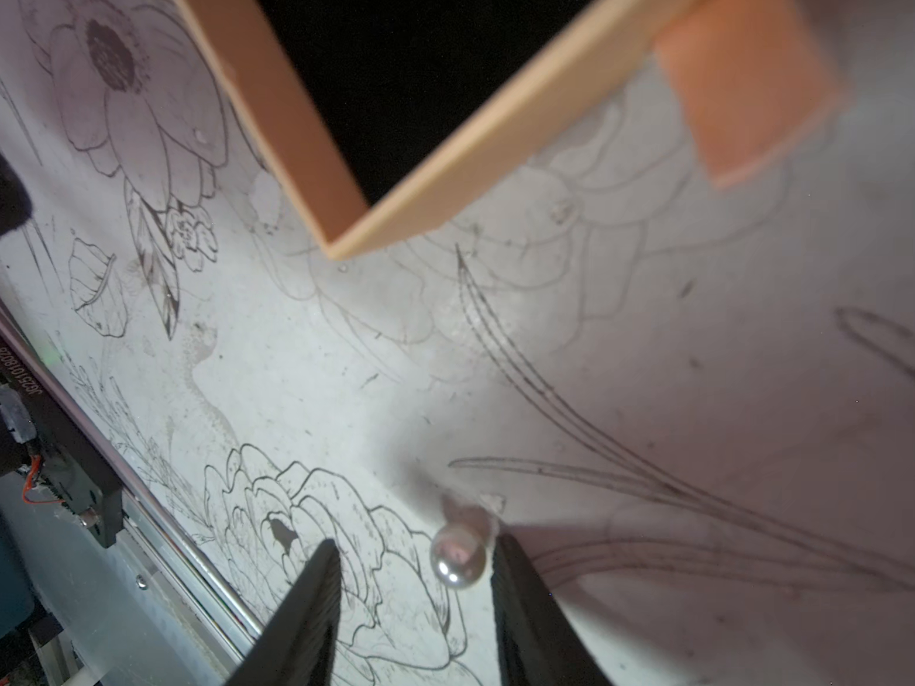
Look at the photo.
Say whether the arm needs to shift left or right to align with the pearl earring seen at 460,557. Return JSON.
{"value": "right"}
